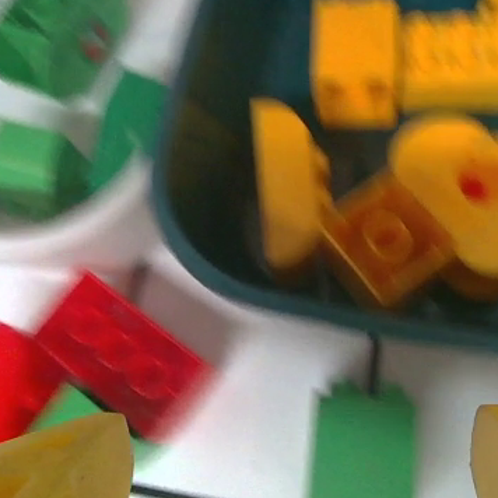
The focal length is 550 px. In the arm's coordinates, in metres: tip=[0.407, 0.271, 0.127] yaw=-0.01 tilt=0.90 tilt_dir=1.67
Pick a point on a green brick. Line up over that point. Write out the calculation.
Green brick: at (361, 455)
Going straight down, the gripper lands at: (335, 460)
Error right in the picture ≈ 0.007 m
Error up in the picture ≈ 0.001 m
Picture right, in the arm's axes = (cos(yaw), sin(yaw)) = (cos(-0.01), sin(-0.01)) = (1.000, -0.010)
Picture up, in the arm's axes = (-sin(yaw), cos(yaw)) = (0.010, 1.000)
Move = error right × picture right + error up × picture up = 0.007 × (1.000, -0.010) + 0.001 × (0.010, 1.000) = (0.007, 0.001) m
Target = tip + move = (0.407, 0.271) + (0.007, 0.001) = (0.414, 0.272) m
Distance to move = √(0.007² + 0.001²) = 0.007 m
Lined up before moving (within 0.02 m)? 0.007 < 0.02, so yes
